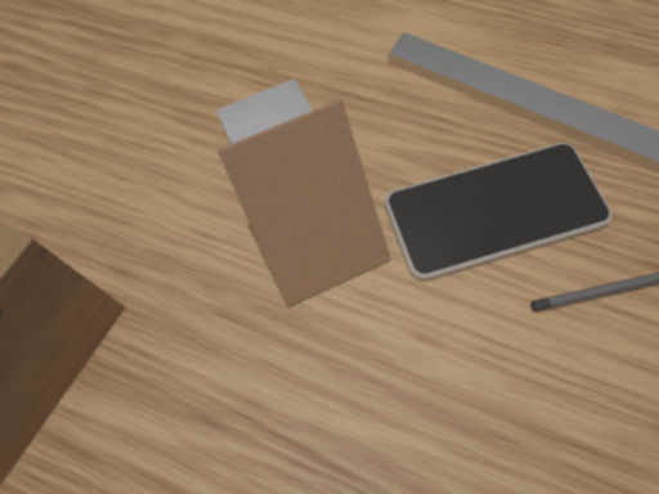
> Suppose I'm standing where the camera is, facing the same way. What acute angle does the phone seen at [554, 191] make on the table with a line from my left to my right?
16°
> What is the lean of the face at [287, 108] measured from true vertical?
90°
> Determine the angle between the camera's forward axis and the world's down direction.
24°
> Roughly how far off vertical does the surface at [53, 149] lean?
90°
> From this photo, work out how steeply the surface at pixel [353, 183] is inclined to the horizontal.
52°
